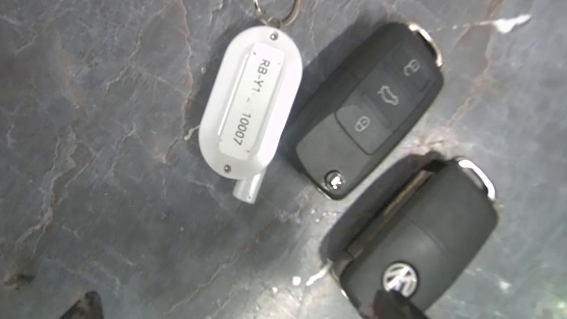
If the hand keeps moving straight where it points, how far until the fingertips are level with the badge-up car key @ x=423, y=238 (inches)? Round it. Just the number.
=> 1
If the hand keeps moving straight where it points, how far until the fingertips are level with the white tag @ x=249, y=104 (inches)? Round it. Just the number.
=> 2
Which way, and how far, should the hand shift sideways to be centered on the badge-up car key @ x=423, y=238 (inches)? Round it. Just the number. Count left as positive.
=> -3
